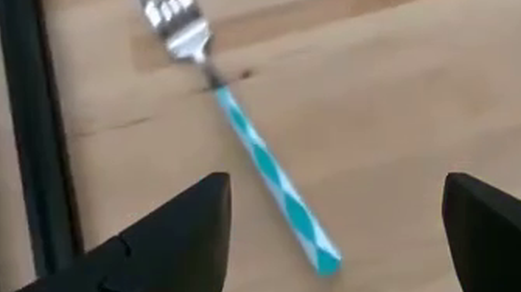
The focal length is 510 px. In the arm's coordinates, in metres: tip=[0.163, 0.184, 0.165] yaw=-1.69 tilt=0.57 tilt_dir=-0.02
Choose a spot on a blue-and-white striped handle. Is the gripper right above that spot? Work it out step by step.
Blue-and-white striped handle: pixel (252, 145)
Going straight down, the gripper lands at: (342, 213)
Gap right in the image ≈ -0.052 m
Gap up in the image ≈ 0.040 m
Image right, in the arm's axes = (cos(yaw), sin(yaw)) = (cos(-1.69), sin(-1.69)) = (-0.119, -0.993)
Image up, in the arm's axes = (-sin(yaw), cos(yaw)) = (0.993, -0.119)
Move = gap right × image right + gap up × image up = -0.052 × (-0.119, -0.993) + 0.040 × (0.993, -0.119) = (0.046, 0.047) m
New position = tip + move = (0.163, 0.184) + (0.046, 0.047) = (0.209, 0.231) m
Distance to move = √(0.046² + 0.047²) = 0.066 m
Lined up (within 0.02 m)? 0.066 ≥ 0.02, so no
